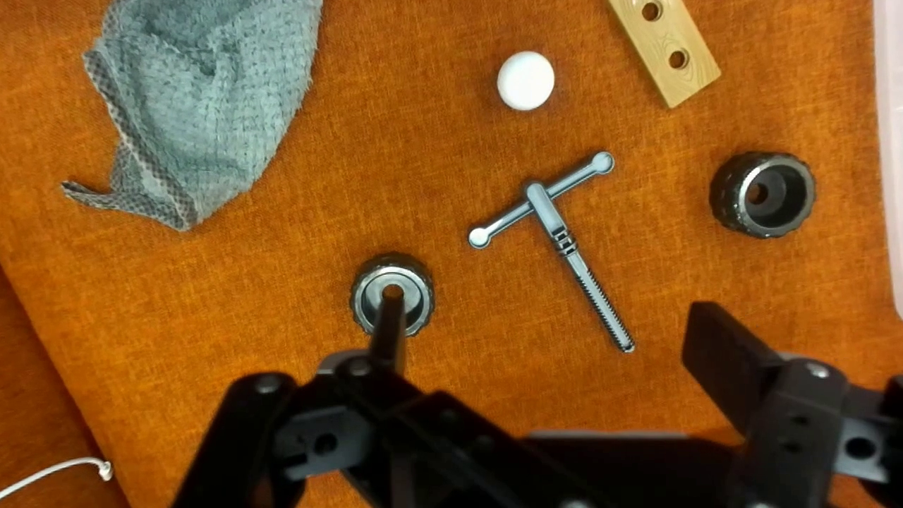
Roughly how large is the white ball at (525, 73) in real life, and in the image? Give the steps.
Actual span ≈ 3.6 cm
Edges: (525, 51), (525, 111)
Span in pixels = 111 - 51 = 60 px
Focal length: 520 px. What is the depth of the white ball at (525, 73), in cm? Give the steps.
Depth = focal length × actual span / span in pixels = 520 × 3.6 / 60 = 31.2 cm
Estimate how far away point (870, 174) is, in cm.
37.7
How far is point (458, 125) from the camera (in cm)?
35.4
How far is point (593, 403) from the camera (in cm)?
41.2
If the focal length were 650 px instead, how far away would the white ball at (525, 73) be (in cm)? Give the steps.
Depth = focal length × actual span / span in pixels = 650 × 3.6 / 60 = 39.0 cm
